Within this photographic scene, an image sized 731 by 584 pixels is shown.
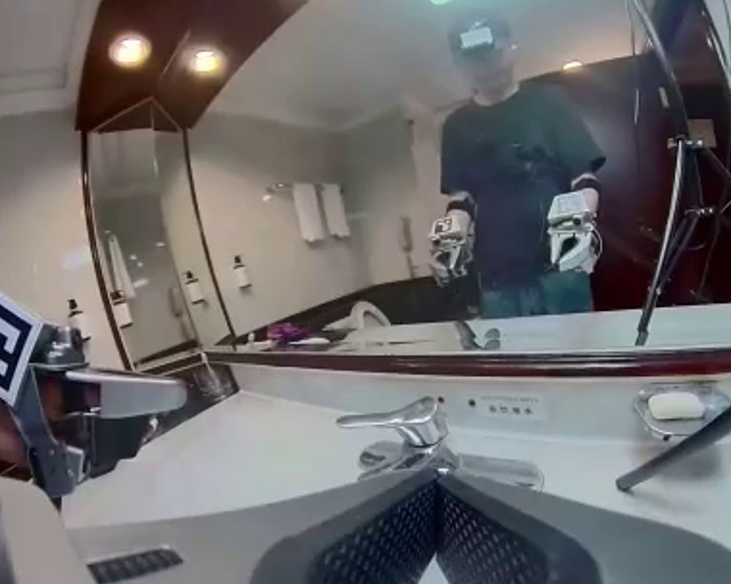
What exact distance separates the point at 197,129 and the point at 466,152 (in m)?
1.393

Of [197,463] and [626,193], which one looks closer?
[197,463]

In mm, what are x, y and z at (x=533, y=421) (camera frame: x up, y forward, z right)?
(-175, 321, 221)

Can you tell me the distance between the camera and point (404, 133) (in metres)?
1.886

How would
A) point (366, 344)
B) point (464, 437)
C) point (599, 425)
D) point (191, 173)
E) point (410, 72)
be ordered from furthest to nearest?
point (410, 72) > point (191, 173) > point (366, 344) > point (464, 437) > point (599, 425)

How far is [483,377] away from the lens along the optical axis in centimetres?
35.2

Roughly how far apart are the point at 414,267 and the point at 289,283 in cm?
84.2

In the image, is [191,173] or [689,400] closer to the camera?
[689,400]

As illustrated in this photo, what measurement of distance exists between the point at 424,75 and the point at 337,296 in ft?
5.282

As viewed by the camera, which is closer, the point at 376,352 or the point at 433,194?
the point at 376,352

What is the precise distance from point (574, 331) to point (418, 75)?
1.938 metres

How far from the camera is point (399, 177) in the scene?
6.430 feet

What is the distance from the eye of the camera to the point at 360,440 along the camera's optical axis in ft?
1.526

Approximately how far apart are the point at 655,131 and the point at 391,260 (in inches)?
69.28

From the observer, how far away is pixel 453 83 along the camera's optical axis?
1.676m

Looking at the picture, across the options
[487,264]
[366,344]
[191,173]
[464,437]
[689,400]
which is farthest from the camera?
[191,173]

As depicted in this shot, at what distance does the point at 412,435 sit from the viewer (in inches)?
11.92

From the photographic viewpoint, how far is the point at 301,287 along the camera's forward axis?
5.916ft

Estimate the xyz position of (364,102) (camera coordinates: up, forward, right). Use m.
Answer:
(1.341, 1.931, -0.058)

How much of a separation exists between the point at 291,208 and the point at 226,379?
3.834ft

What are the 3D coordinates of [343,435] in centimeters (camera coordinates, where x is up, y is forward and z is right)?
(-25.9, 50.2, -4.9)

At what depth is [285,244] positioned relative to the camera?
174.8 cm

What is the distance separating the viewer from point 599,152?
0.614 meters
